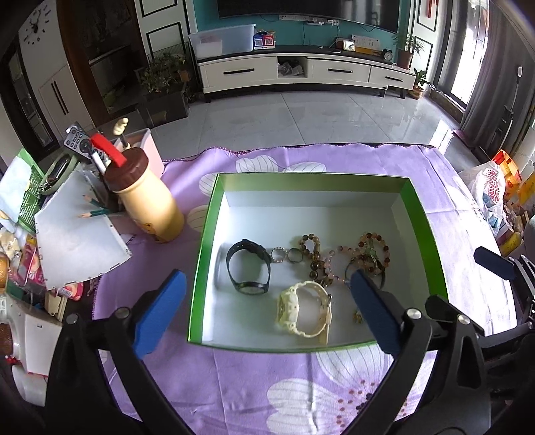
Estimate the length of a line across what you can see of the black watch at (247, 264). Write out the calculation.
Physical size ≈ 6.9 cm
Endpoints: (246, 294), (249, 240)
Size in pixels = √((249 − 246)² + (294 − 240)²) = 54 px
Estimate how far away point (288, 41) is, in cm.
135.8
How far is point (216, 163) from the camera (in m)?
0.381
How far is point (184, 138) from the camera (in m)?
1.241
